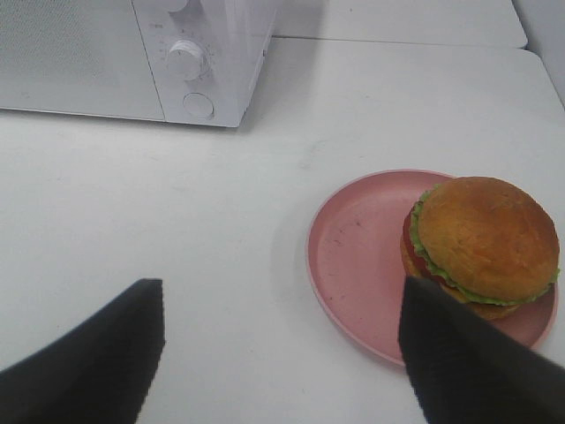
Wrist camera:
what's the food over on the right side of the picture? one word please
burger
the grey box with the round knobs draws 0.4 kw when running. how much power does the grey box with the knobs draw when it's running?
it draws 0.4 kw when it's running.
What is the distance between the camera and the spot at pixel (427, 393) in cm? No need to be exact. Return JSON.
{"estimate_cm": 10}
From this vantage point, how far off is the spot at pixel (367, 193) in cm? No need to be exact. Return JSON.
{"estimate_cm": 45}
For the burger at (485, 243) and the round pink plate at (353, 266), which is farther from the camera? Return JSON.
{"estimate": "round pink plate"}
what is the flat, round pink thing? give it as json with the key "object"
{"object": "plate"}
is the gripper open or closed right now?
the gripper is open.
